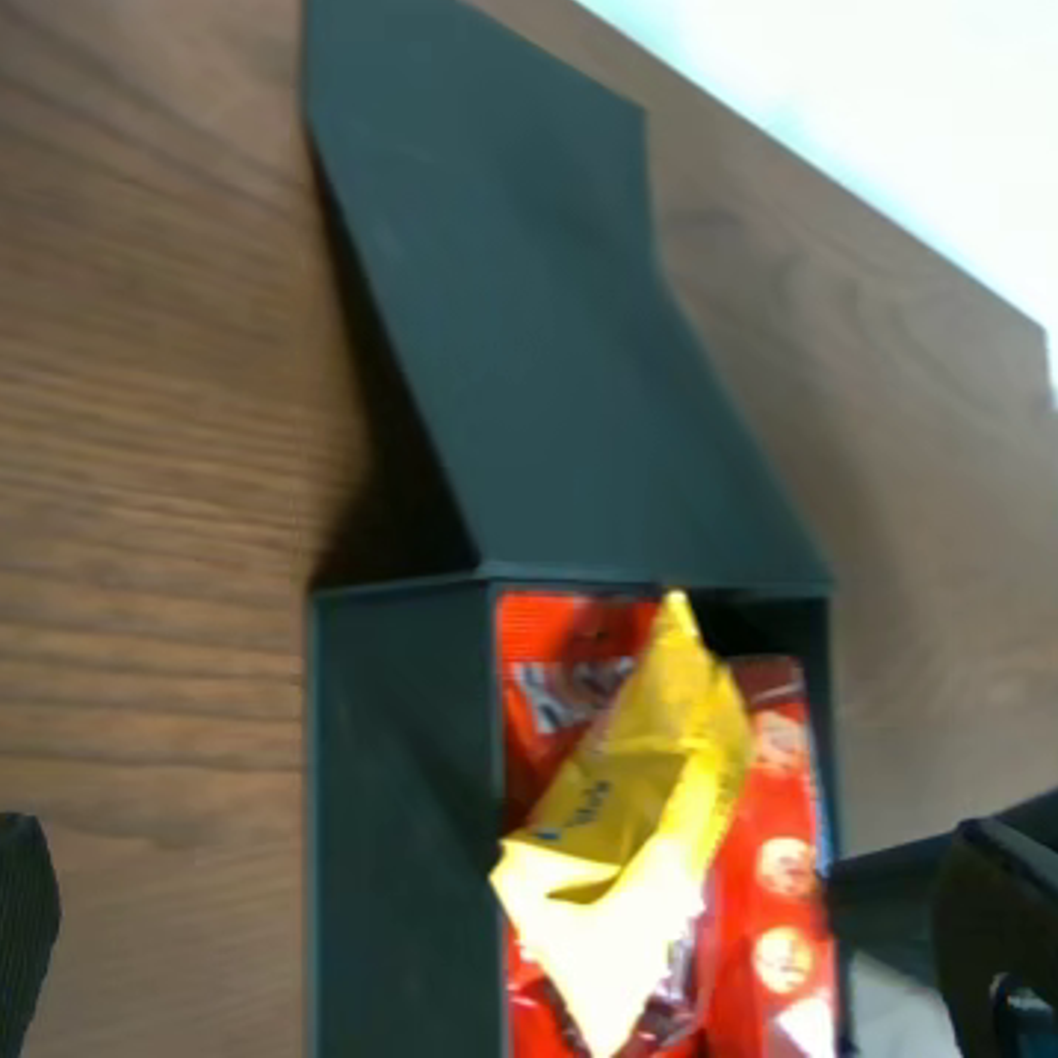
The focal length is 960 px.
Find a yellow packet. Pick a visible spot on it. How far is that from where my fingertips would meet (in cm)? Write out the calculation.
Where the fingertips would meet: pixel (476, 868), depth ≈ 9.5 cm
Yellow packet: pixel (601, 870), depth ≈ 24.1 cm
Ahead = object depth - fingertip depth = 24.1 - 9.5 = 14.6 cm
Right of the fingertips ≈ 3.0 cm
Down from the fingertips ≈ 5.2 cm
Distance = sqrt(ahead^2 + right^2 + down^2) = sqrt(14.6^2 + 3.0^2 + 5.2^2) = 15.8 cm
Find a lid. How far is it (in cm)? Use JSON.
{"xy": [613, 486], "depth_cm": 31.6}
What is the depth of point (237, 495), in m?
0.294
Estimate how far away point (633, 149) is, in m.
0.469
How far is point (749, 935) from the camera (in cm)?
32.5
